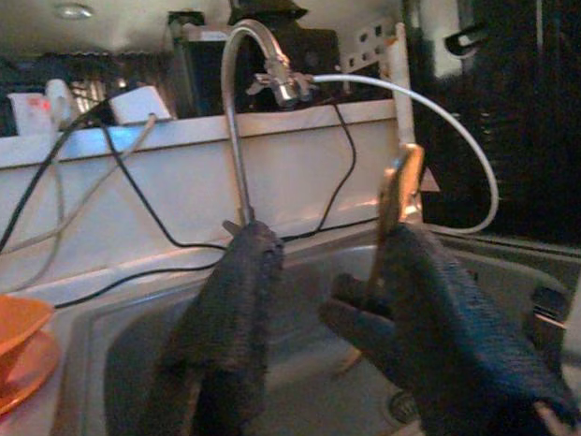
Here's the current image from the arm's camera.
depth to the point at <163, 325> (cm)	48
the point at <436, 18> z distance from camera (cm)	56
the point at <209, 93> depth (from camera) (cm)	66
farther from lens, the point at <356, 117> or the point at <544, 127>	point at <356, 117>
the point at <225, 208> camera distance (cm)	62
